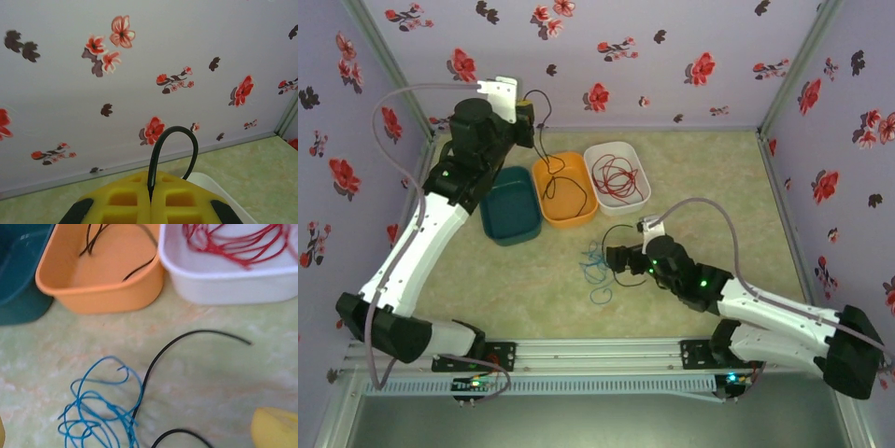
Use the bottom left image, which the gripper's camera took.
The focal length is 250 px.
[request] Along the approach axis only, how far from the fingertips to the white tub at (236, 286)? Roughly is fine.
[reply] The fingertips would draw level with the white tub at (236, 286) after a forward move of 16 cm.
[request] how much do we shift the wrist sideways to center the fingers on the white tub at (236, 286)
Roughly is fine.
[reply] Seen from the wrist camera, the white tub at (236, 286) is offset from the fingertips by 11 cm to the right.
